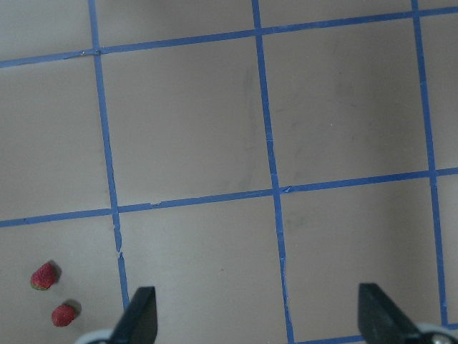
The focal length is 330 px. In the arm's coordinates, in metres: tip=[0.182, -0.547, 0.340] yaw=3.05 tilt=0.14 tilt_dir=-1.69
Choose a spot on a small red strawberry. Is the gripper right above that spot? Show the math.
Small red strawberry: pixel (44, 277)
Going straight down, the gripper lands at: (240, 218)
Offset right in the image: about -0.284 m
Offset up in the image: about -0.076 m
Image right, in the arm's axes = (cos(yaw), sin(yaw)) = (cos(3.05), sin(3.05)) = (-0.996, 0.091)
Image up, in the arm's axes = (-sin(yaw), cos(yaw)) = (-0.091, -0.996)
Move = offset right * image right + offset up * image up = -0.284 * (-0.996, 0.091) + (-0.076) * (-0.091, -0.996) = (0.290, 0.050) m
Goal = tip + move = (0.182, -0.547) + (0.290, 0.050) = (0.472, -0.497) m
Distance to move = sqrt(0.290^2 + 0.050^2) = 0.294 m
Lined up (within 0.02 m)? 0.294 >= 0.02, so no
